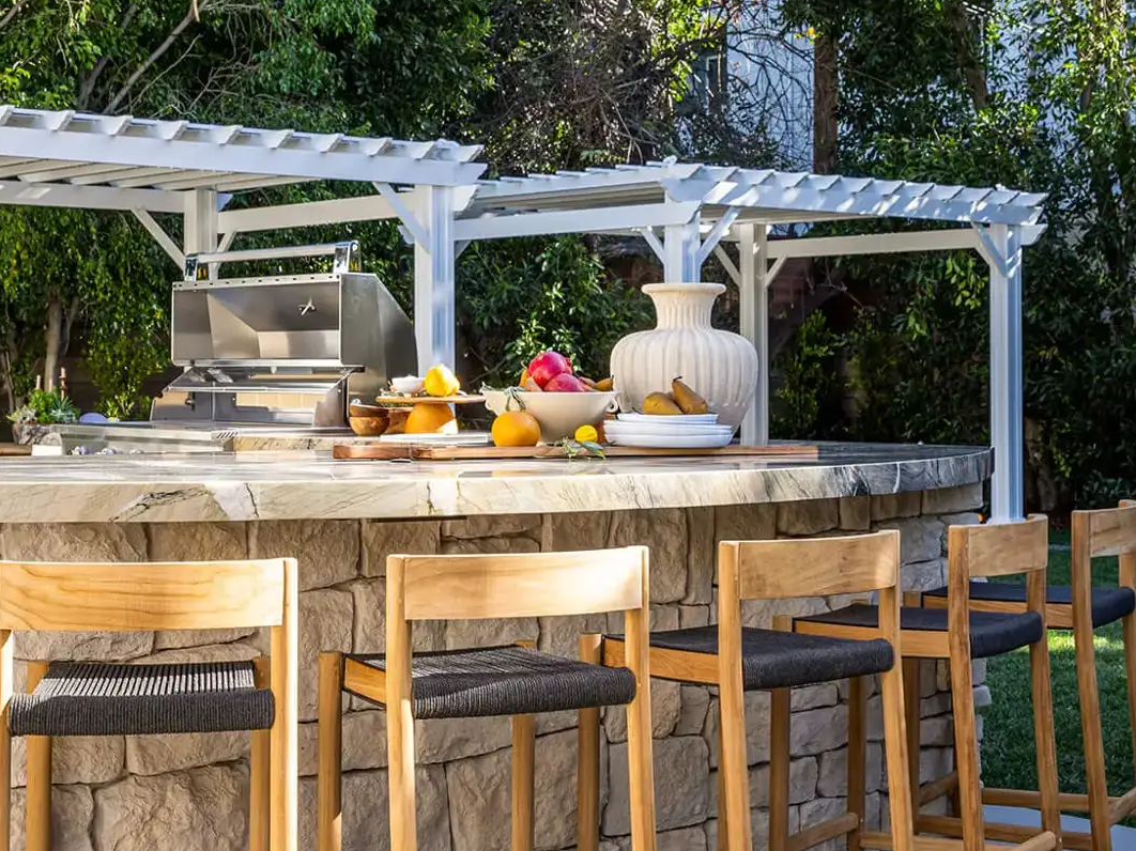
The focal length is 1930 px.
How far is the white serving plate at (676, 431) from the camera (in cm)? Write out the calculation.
Endpoints: (603, 430), (734, 433)
Actual size ≈ 30.4 cm
Size in the image = √((734 - 603)² + (433 - 430)²) = 131 px
Distance = focal length · actual size / size in the image = 1930 · 30.4 / 131 = 447.9 cm
